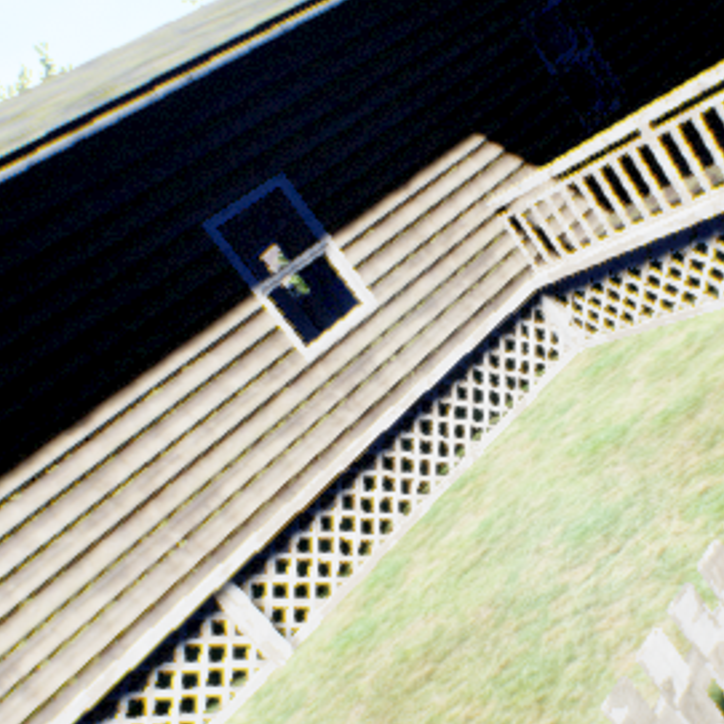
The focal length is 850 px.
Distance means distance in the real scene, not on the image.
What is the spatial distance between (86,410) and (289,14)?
3.73 m

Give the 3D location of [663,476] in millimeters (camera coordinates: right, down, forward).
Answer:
(2258, 861, 6061)

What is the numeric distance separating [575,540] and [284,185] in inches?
182

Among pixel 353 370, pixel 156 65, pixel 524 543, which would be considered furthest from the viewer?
pixel 353 370

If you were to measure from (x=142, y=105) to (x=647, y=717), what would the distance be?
235 inches

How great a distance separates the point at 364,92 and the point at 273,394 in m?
3.46

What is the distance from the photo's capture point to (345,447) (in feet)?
27.8

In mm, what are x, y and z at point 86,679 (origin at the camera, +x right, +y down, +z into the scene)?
(-2161, 2581, 7102)

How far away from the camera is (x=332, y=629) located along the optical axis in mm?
7759

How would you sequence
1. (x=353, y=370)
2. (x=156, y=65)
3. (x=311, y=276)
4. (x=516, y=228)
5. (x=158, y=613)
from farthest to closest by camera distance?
(x=311, y=276), (x=516, y=228), (x=353, y=370), (x=156, y=65), (x=158, y=613)

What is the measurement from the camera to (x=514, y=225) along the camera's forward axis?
9.96m

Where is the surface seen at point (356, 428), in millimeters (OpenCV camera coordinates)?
(-7, 689, 8574)

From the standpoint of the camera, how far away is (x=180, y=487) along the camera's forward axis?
7.72 meters

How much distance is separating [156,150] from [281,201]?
465 cm

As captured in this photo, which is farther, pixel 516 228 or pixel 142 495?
pixel 516 228

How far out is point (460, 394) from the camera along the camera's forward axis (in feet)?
39.6

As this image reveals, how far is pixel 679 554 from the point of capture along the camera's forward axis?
507 cm

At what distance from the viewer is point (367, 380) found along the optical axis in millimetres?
8726

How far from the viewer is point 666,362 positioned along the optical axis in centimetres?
798

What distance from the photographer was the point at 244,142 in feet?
28.3

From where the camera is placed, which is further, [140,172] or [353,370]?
[353,370]

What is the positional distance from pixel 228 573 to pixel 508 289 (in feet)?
14.6
